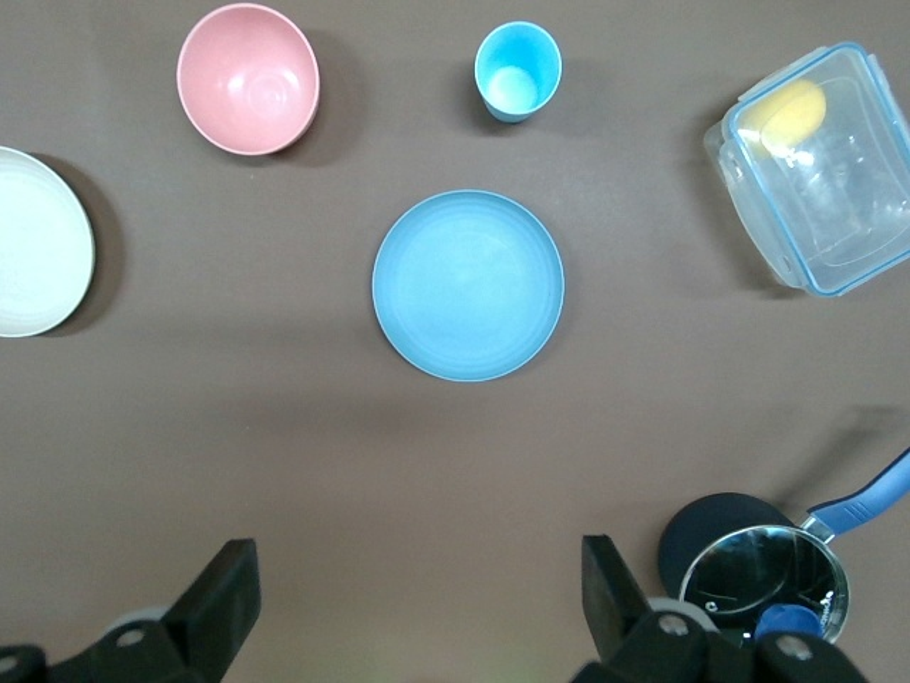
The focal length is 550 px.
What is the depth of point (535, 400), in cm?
60.7
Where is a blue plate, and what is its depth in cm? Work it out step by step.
Location: (468, 286)
Endpoints: (371, 286), (565, 286)
Apparent span = 565 - 371 = 194 px
Actual span: about 20.3 cm
Depth = focal length * actual span / apparent span = 550 * 20.3 / 194 = 57.6 cm
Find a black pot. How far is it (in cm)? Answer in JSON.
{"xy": [761, 575], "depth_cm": 54.8}
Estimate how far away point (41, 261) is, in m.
0.580
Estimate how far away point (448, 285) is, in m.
0.586
